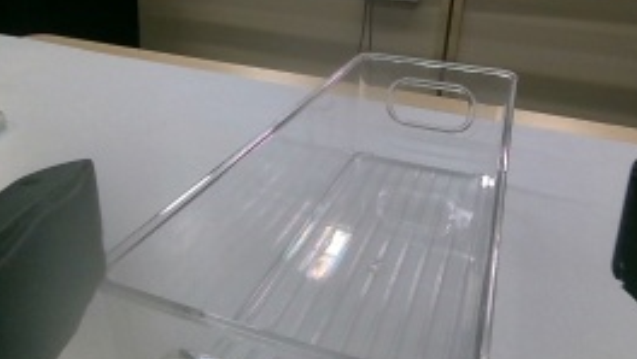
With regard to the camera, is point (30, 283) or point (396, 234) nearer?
point (30, 283)

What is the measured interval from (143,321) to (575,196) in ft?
0.945

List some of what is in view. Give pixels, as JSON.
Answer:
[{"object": "clear tray", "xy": [367, 251]}]

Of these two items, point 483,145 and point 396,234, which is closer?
point 396,234

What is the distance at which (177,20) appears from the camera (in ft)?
5.603

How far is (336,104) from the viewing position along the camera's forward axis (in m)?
0.306

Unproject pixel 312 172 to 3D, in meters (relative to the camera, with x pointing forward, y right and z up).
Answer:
(0.289, -0.003, 0.004)

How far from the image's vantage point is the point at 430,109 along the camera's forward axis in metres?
0.358

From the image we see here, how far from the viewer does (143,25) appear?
1752 millimetres

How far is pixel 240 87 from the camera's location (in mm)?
487

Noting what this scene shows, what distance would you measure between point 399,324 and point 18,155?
0.281m

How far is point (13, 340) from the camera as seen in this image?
63 millimetres

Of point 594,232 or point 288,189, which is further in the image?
point 594,232

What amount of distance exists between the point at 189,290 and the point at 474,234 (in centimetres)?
16.7

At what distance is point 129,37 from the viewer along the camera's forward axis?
1.418 meters

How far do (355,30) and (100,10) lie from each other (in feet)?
2.391

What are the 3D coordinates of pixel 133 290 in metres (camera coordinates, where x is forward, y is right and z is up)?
(0.127, -0.044, -0.027)

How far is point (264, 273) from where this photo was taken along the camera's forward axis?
24.9cm
